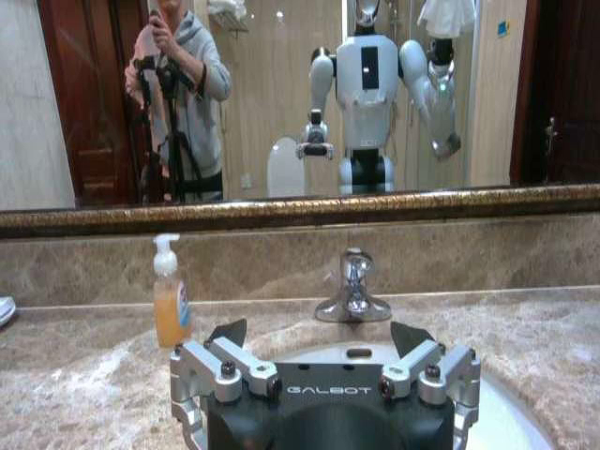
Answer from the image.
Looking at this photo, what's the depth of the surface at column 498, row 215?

Maybe 61.4 cm.

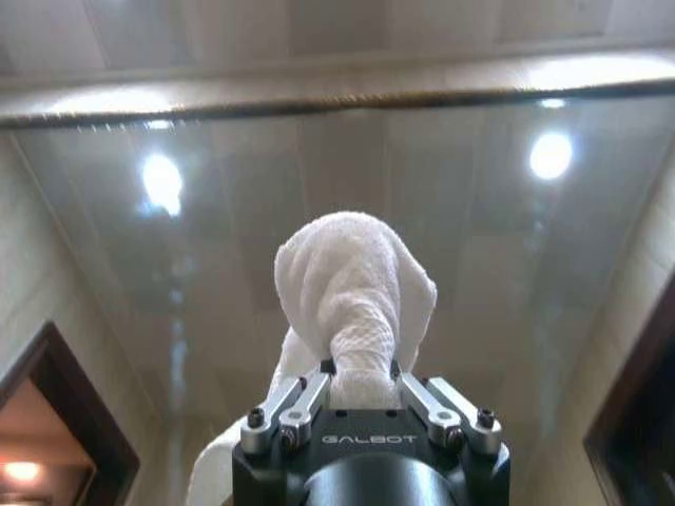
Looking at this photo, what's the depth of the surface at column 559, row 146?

Maybe 110.7 cm.

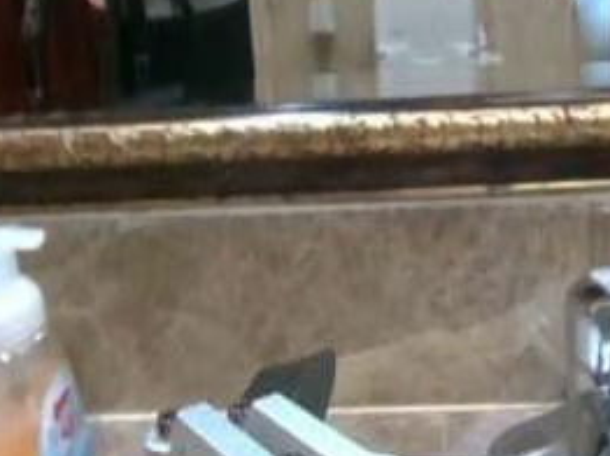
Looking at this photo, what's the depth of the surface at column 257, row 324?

Maybe 56.1 cm.

